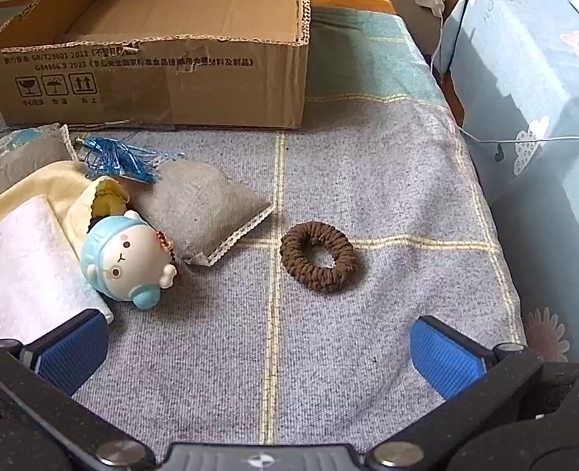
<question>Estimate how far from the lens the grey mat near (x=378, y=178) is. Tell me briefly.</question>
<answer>Approximately 33.1 cm.</answer>
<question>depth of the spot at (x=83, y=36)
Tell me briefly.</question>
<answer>Depth: 40.8 cm.</answer>
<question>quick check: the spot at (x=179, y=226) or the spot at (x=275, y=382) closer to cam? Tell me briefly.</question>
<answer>I'd say the spot at (x=275, y=382).</answer>
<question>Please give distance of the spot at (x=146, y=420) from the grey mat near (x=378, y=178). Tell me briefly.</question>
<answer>roughly 22.2 cm</answer>
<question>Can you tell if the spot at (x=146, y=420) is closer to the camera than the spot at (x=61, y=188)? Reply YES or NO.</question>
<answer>YES</answer>
